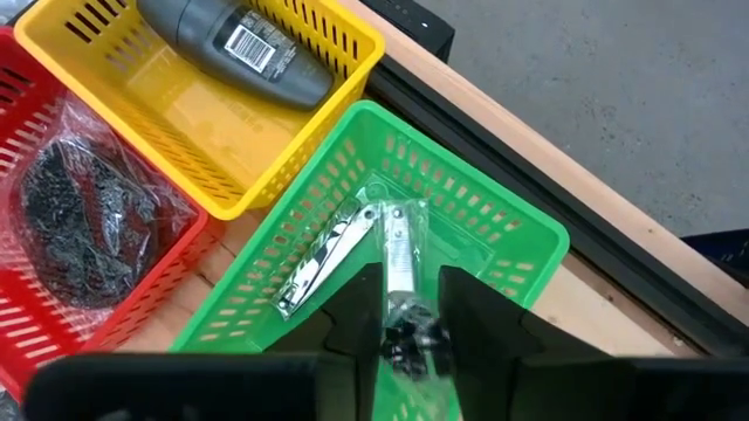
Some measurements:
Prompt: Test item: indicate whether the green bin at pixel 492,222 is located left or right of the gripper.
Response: Right, no doubt.

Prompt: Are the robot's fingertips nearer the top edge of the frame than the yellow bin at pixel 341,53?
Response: No.

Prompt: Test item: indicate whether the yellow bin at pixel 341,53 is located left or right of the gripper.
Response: Left, no doubt.

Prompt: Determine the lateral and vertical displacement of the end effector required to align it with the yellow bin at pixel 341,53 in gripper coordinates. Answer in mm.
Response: The gripper should go 30 millimetres left and 64 millimetres up.

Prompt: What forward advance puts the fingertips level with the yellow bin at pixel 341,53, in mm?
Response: Something like 130 millimetres.

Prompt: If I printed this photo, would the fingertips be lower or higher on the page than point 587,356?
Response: The fingertips are higher in the photo.

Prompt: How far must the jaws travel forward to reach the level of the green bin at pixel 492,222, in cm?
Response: 8.1 centimetres along the approach axis.

